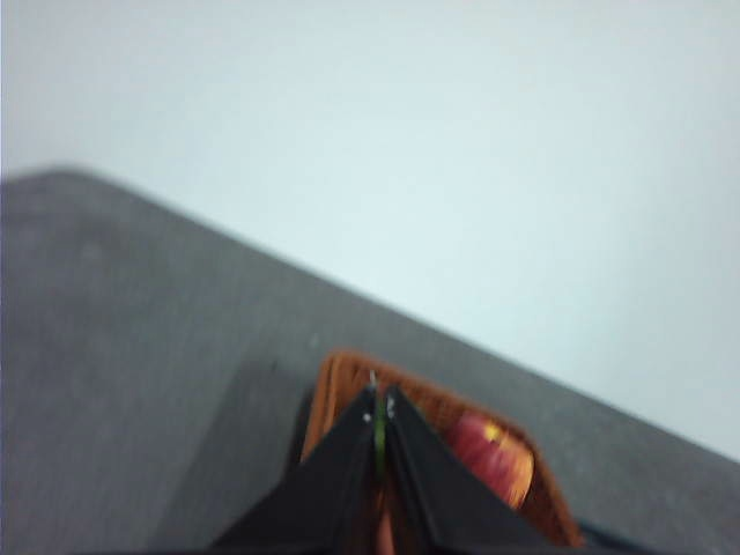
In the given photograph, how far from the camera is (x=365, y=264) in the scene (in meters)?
0.76

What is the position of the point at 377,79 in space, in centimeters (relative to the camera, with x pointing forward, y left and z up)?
(67.1, 1.0, 25.2)

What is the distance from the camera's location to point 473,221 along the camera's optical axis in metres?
0.73

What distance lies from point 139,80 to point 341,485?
2.355 feet

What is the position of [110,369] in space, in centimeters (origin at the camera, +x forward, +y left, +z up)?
(38.8, 20.1, -6.8)

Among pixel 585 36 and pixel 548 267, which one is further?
pixel 548 267

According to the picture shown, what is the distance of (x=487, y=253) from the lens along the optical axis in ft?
2.46

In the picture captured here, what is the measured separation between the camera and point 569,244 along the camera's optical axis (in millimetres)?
745

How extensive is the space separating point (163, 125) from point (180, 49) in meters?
0.10

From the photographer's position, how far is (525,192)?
721 millimetres

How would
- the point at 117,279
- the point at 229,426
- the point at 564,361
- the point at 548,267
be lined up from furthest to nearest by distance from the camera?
the point at 564,361 → the point at 548,267 → the point at 117,279 → the point at 229,426

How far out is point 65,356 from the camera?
37.7 centimetres

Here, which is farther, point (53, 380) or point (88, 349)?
point (88, 349)

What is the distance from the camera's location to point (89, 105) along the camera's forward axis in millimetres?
680

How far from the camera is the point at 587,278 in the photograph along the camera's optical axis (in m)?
0.76

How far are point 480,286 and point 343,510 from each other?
704mm

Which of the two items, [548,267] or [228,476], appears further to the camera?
[548,267]

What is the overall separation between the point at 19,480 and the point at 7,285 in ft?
0.67

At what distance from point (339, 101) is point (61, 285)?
0.39 meters

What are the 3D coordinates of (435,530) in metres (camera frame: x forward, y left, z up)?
(0.072, -0.007, -0.035)

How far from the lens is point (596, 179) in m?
0.72

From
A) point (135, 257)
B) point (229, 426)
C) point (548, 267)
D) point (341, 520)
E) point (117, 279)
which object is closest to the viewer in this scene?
point (341, 520)

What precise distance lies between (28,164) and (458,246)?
59.3 centimetres
